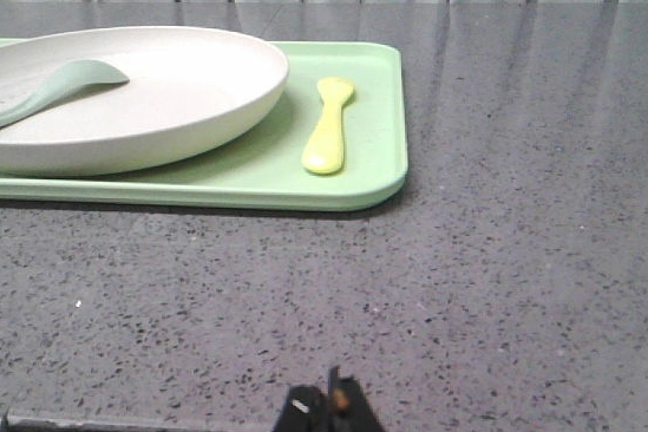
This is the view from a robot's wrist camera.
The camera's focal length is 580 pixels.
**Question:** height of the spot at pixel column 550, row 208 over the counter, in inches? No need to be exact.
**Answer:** It's 0in up.

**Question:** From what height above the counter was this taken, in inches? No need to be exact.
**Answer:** The camera is at 6in.

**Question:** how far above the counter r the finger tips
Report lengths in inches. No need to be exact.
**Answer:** The tips are 2in up.

